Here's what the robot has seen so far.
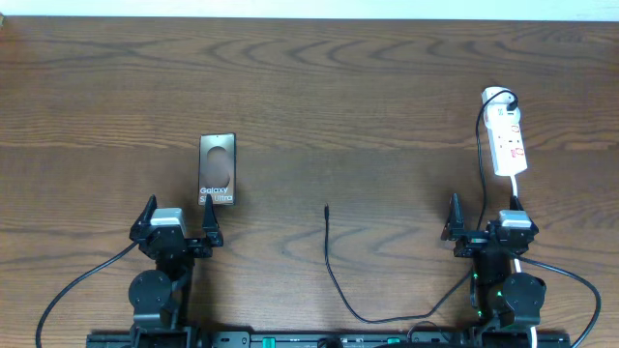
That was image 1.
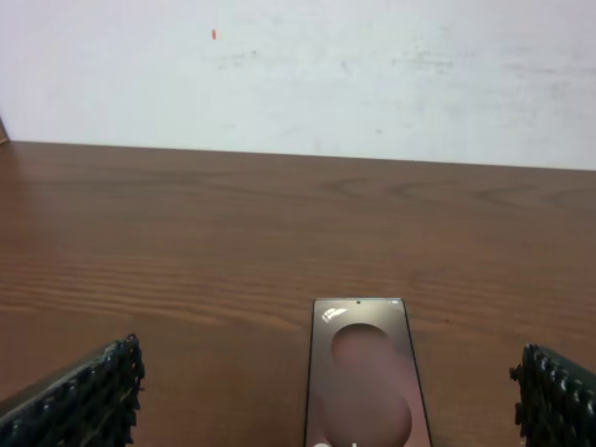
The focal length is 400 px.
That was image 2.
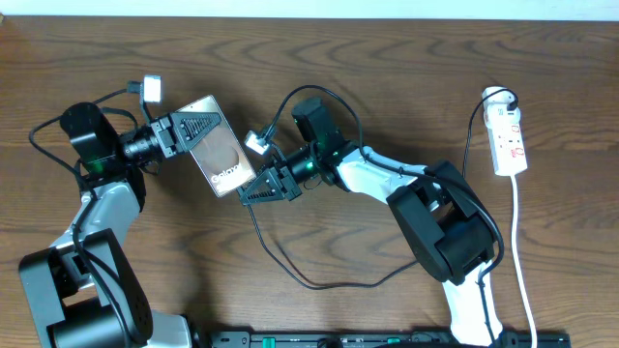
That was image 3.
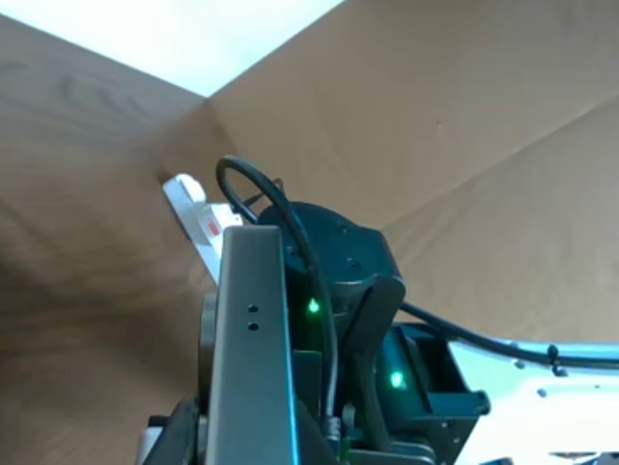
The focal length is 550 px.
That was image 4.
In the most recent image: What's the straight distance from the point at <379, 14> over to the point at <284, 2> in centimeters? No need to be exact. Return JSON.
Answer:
{"estimate_cm": 20}
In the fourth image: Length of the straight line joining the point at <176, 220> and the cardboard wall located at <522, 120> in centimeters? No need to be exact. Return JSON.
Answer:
{"estimate_cm": 64}
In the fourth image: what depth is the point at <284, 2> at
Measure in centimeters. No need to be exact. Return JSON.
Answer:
{"estimate_cm": 95}
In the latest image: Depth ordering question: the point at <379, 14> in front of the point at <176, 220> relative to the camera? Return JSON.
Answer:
{"estimate": false}
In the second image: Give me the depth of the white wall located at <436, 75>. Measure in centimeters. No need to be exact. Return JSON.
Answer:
{"estimate_cm": 53}
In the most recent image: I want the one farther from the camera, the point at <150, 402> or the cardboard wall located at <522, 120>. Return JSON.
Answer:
{"estimate": "cardboard wall located at <522, 120>"}
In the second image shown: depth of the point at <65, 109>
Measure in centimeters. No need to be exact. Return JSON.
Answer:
{"estimate_cm": 64}
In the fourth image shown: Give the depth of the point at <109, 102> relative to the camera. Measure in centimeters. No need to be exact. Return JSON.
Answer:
{"estimate_cm": 68}
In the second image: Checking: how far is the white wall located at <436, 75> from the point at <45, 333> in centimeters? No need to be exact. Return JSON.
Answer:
{"estimate_cm": 52}
